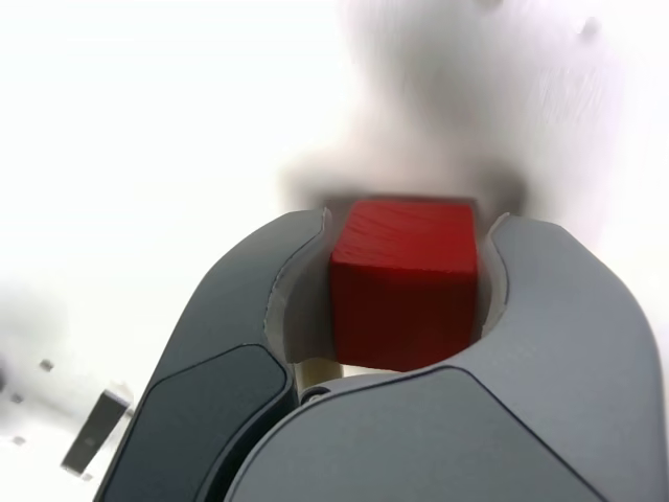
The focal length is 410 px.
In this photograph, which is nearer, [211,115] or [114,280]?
[211,115]

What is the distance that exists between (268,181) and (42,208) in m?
0.122

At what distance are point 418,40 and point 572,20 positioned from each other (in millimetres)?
43

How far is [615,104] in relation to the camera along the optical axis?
124mm

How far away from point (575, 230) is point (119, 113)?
0.181m

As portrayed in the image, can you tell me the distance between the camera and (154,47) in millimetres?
145

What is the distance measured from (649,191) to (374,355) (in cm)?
10.7

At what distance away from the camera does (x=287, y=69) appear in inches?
5.49

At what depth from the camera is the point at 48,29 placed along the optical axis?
0.492 feet

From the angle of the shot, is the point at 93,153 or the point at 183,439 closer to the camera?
the point at 183,439

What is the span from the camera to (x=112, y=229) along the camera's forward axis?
0.643ft

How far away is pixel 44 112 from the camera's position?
0.169 m

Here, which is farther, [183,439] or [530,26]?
[530,26]

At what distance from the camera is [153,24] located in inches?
5.54

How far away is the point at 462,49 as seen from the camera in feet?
0.410

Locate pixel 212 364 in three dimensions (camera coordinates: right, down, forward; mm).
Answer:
(-21, 20, 73)

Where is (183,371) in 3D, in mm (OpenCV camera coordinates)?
(-26, 21, 72)

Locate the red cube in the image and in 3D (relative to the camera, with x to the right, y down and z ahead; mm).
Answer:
(405, 281), at (20, 8, 111)
